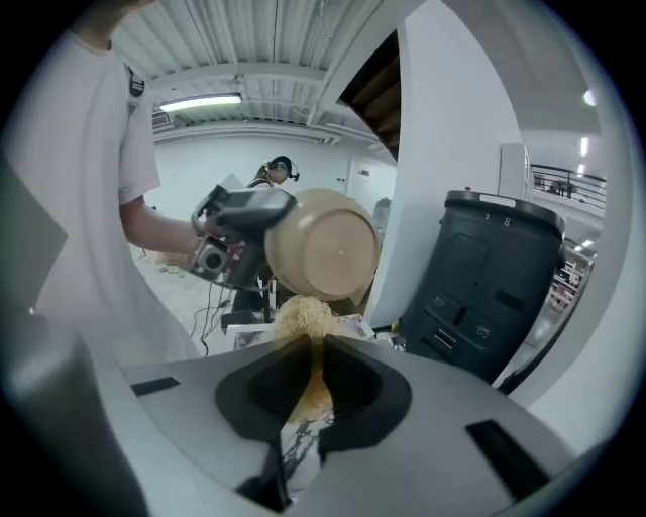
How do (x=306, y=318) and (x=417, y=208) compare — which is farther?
(x=417, y=208)

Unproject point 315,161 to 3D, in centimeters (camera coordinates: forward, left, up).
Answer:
(280.4, 6.8, 204.7)

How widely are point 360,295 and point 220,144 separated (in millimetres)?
3396

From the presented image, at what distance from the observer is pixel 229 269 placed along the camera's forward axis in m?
0.164

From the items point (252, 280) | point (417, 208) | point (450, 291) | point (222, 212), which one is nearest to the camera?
point (222, 212)

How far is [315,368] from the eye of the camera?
0.101 m

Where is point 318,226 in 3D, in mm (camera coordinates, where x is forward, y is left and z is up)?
(99, 0, 22)

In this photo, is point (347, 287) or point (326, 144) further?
point (326, 144)

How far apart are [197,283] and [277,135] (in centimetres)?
289.3

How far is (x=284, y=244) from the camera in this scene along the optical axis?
10.9 centimetres

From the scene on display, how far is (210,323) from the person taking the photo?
139.9cm

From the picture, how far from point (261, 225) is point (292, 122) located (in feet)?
10.804

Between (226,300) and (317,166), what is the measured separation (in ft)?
9.592

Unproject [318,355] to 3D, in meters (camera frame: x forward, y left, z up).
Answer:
(0.100, 0.000, -0.069)

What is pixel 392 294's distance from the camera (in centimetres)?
88.1

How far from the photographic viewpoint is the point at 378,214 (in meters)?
1.923

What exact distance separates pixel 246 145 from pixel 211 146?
695 millimetres

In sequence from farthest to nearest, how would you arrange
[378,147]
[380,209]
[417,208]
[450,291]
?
1. [378,147]
2. [380,209]
3. [417,208]
4. [450,291]

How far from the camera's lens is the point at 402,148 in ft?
2.033

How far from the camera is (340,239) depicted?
106mm

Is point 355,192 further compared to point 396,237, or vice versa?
point 355,192

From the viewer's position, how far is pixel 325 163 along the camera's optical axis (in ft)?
9.377

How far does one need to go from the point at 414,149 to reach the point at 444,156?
241mm
